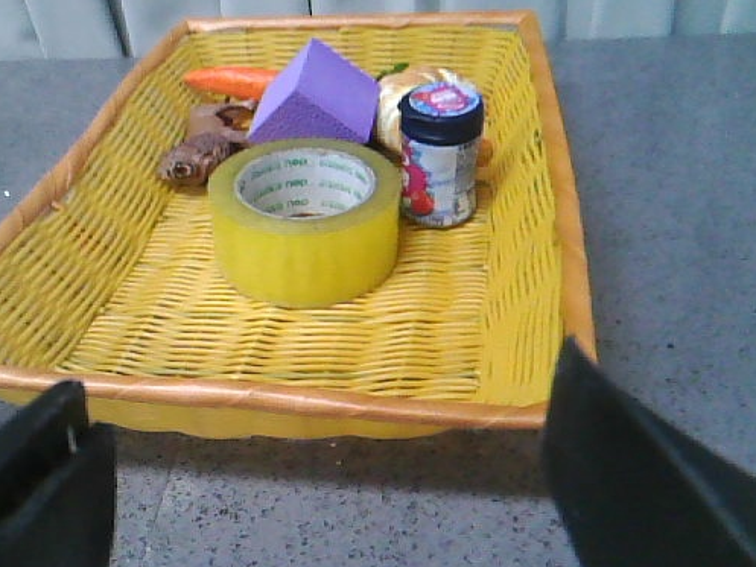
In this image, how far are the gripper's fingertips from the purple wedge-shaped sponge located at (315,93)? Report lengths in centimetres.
About 37.4 cm.
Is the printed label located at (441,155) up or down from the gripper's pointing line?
In the gripper's frame, the vertical direction toward the printed label located at (441,155) is down.
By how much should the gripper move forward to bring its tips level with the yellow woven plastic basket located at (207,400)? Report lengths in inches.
Roughly 5.8 in.
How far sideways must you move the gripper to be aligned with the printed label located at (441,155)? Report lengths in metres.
0.073 m to the right or so.
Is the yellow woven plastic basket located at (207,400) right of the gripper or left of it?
Left, that's it.
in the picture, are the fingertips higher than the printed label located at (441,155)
No.
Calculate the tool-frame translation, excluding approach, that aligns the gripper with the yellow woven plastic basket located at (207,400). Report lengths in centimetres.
The gripper should go 4.2 cm to the left and 9.5 cm down.
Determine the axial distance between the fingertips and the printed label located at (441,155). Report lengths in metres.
About 0.322 m.
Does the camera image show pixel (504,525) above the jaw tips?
No.
